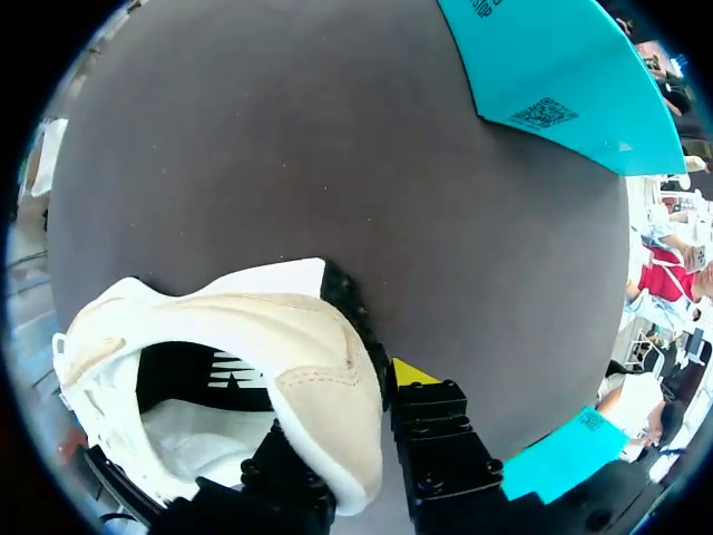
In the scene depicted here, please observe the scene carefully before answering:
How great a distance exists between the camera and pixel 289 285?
4.41 inches

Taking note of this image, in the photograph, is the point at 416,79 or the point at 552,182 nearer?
the point at 416,79

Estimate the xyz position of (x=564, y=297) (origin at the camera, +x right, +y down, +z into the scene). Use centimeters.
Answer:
(19.6, 2.3, 18.1)

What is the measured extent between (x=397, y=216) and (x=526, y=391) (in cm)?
23.3

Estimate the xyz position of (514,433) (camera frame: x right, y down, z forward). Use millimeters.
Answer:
(182, 205, 210)

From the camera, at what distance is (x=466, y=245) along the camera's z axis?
155 millimetres

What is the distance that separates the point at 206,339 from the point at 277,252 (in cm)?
8.2

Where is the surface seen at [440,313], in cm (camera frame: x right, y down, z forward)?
(4.8, 2.8, 16.1)

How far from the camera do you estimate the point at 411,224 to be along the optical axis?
147 millimetres

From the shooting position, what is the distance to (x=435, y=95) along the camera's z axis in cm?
13.3

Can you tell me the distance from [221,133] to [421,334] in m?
0.21

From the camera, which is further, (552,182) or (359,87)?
(552,182)

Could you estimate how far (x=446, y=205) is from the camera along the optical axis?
14.8 cm

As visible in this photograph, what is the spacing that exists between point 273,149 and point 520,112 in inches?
6.83

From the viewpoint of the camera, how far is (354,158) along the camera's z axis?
13.5cm

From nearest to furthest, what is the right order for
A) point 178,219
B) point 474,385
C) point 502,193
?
point 178,219
point 502,193
point 474,385

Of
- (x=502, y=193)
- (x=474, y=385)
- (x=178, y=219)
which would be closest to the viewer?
(x=178, y=219)

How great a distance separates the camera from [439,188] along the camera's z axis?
146mm

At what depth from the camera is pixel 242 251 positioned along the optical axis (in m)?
0.14

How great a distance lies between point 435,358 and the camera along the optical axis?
167 millimetres

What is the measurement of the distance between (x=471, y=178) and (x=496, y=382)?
0.594 ft

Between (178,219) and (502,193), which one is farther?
(502,193)

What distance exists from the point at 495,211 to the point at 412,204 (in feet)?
0.22
